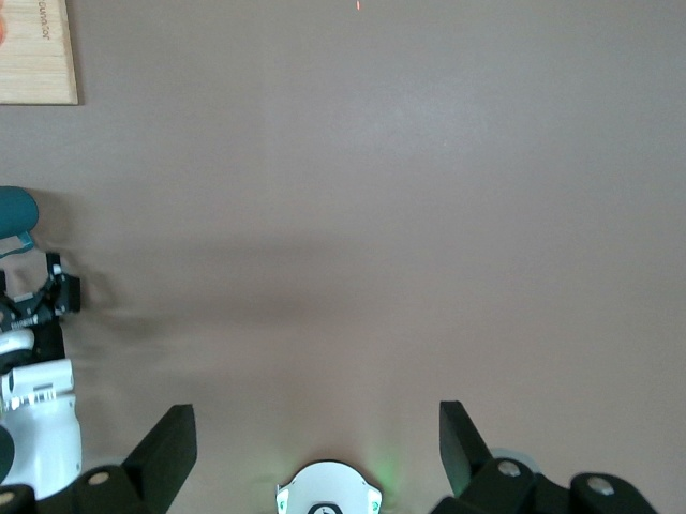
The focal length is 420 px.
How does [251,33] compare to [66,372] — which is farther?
[251,33]

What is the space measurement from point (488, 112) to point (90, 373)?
0.777 m

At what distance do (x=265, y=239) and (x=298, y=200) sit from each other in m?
0.081

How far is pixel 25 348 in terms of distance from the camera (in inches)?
18.97

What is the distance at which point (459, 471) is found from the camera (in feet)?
0.405

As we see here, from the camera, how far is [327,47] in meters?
0.594

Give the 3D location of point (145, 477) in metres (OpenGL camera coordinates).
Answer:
(-0.056, -0.061, -0.114)

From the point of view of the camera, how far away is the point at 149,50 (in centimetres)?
59.9

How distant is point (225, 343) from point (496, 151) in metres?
0.529

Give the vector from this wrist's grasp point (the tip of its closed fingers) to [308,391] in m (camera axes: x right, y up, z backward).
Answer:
(-0.054, -0.168, -0.546)

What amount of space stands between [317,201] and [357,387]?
320 mm

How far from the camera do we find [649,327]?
2.211ft

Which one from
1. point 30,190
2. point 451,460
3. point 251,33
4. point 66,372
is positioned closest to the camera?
point 451,460

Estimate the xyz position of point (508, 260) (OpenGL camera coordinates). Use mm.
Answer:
(258, -3, -656)

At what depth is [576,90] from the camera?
60.0 centimetres

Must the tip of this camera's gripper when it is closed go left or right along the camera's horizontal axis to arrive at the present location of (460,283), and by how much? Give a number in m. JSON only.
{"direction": "right", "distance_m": 0.194}

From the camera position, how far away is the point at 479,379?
2.295 feet

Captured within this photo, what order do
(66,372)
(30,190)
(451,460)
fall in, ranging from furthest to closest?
(30,190), (66,372), (451,460)

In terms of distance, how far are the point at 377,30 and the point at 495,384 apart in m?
0.591

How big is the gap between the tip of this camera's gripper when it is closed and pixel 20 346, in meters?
0.485

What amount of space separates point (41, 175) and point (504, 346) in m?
0.789

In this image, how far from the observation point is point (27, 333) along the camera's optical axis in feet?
1.631

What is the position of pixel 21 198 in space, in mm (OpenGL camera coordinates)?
(-488, 91, -619)

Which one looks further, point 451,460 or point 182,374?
point 182,374

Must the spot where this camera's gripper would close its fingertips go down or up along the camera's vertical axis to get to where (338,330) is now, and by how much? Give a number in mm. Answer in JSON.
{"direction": "down", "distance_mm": 59}

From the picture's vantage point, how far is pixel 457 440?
12.5 cm

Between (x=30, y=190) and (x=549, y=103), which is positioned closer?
(x=549, y=103)
